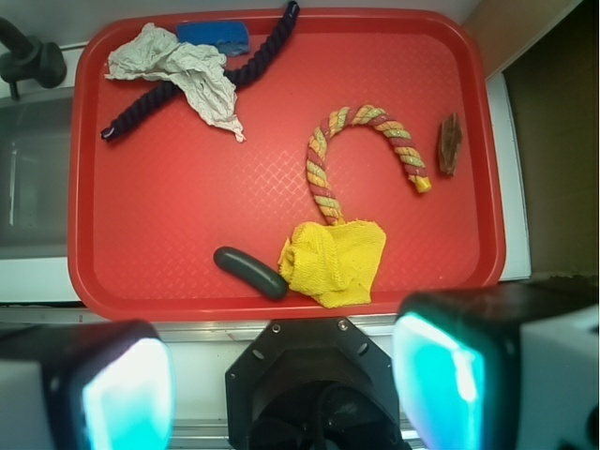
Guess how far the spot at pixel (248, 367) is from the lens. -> 25.5 cm
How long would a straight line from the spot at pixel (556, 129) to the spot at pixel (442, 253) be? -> 15.2 cm
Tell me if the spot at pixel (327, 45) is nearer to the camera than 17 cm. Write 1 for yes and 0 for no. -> 0
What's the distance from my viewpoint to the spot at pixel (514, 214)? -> 29.7 cm
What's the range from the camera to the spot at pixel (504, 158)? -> 30.1 cm
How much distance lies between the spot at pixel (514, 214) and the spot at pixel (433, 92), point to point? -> 14.7 cm
